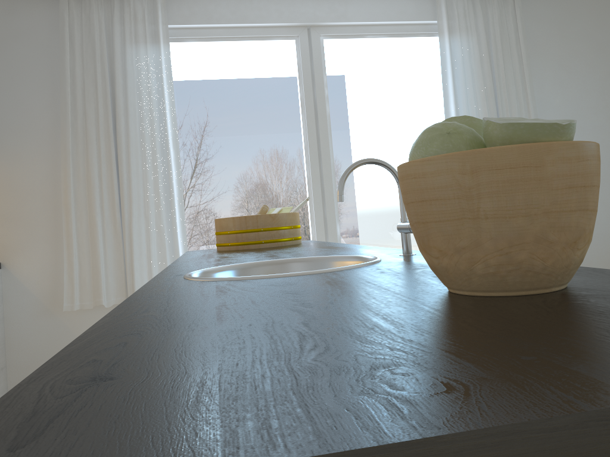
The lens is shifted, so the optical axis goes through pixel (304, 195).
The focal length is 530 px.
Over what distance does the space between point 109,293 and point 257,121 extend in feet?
4.99

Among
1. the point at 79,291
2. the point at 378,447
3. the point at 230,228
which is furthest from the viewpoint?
the point at 79,291

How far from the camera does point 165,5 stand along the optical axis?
3.59m

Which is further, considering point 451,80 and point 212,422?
point 451,80

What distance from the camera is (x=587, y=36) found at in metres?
4.16

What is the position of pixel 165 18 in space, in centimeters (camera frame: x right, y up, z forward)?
(-95, 121, 359)

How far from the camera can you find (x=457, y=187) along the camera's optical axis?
49 cm

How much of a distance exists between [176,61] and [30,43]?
0.92m

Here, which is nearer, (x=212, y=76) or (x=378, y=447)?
(x=378, y=447)

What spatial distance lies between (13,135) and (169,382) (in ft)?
11.8

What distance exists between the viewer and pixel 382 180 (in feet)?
12.8

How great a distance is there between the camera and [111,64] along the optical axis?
3492mm

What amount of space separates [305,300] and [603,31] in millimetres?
4533

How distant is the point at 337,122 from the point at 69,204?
1.90m

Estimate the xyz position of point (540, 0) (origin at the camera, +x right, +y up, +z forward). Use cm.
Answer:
(184, 152, 411)

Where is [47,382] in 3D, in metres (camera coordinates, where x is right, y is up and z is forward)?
(-0.16, -0.12, 0.33)

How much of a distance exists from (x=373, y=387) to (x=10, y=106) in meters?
3.74

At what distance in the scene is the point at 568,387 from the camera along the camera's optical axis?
0.81ft

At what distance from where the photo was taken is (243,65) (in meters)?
3.77

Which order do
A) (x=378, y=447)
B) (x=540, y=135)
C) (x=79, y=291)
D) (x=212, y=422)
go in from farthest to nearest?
(x=79, y=291)
(x=540, y=135)
(x=212, y=422)
(x=378, y=447)

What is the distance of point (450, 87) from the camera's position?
12.7 ft

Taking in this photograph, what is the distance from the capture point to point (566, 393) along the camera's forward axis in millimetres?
240

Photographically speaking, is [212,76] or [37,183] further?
[212,76]
